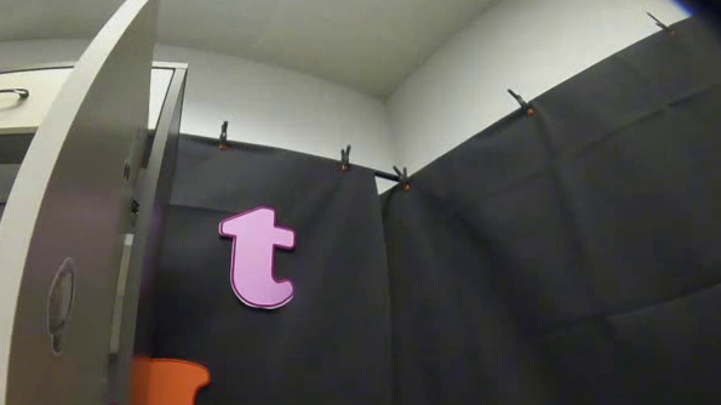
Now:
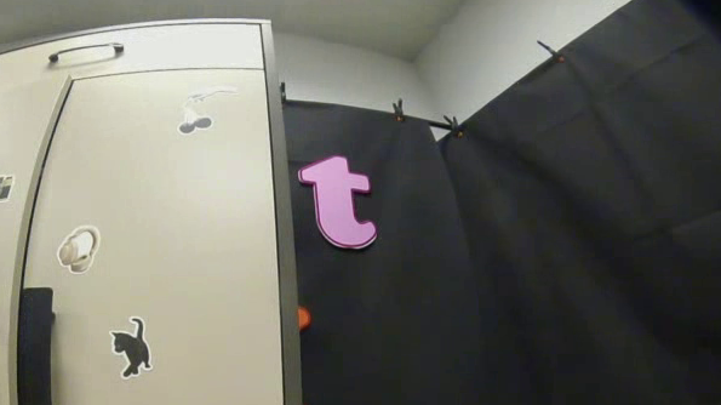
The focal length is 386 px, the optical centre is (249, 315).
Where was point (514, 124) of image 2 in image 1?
[462, 182]
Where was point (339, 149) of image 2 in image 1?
[270, 200]
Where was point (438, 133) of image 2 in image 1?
[382, 186]
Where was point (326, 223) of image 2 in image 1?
[240, 280]
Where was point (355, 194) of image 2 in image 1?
[277, 250]
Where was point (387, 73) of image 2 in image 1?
[354, 112]
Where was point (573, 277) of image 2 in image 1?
[498, 358]
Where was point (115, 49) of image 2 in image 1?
[21, 95]
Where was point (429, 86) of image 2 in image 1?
[394, 130]
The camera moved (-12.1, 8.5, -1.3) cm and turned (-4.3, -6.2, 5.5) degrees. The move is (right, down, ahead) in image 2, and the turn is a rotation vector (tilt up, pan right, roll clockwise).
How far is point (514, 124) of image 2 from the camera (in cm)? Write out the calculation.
Match in image 1: (462, 182)
Lens distortion: too large to triangulate
Estimated depth: about 67.8 cm
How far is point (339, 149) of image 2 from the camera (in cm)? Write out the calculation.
Match in image 1: (270, 200)
Lens distortion: too large to triangulate
Estimated depth: about 91.8 cm
